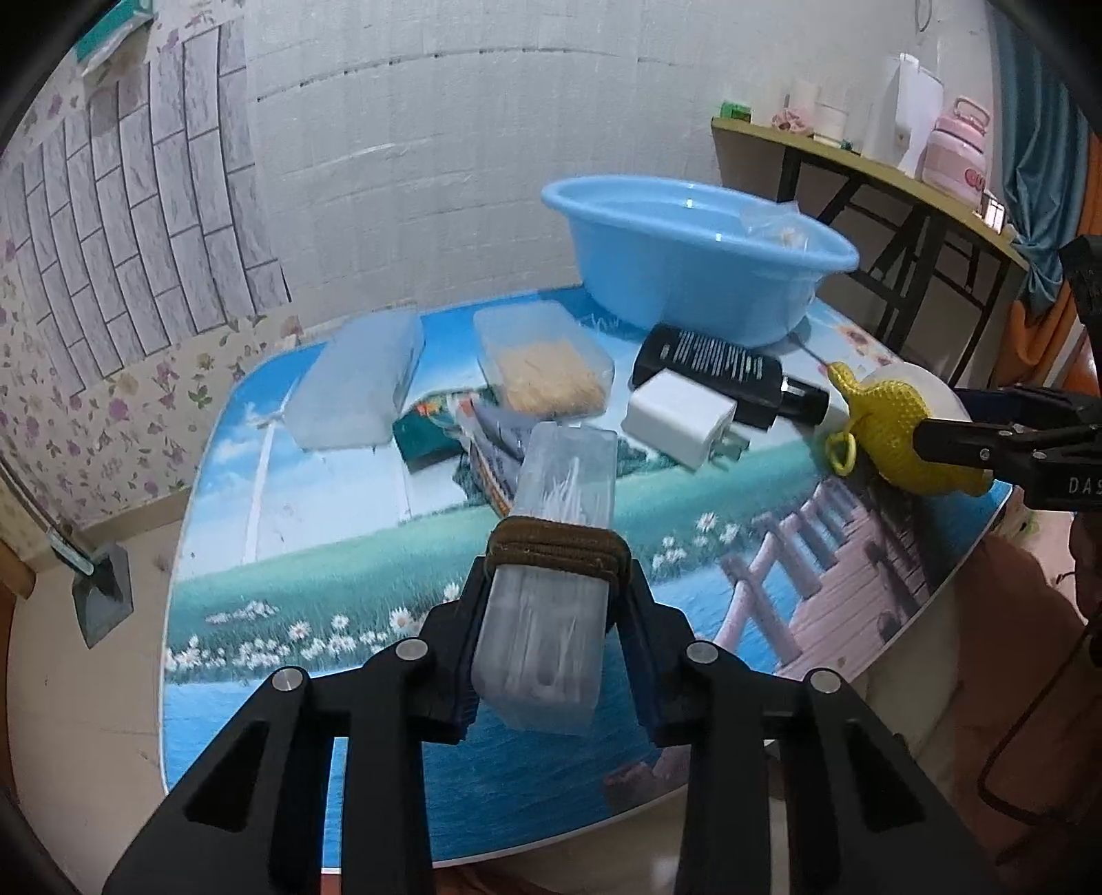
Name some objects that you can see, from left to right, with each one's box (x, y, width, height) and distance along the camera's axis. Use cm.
- blue plastic basin: [542, 176, 316, 171], 22.4 cm
- white power adapter: [621, 369, 128, 101], 19.3 cm
- black bottle: [631, 324, 198, 106], 21.1 cm

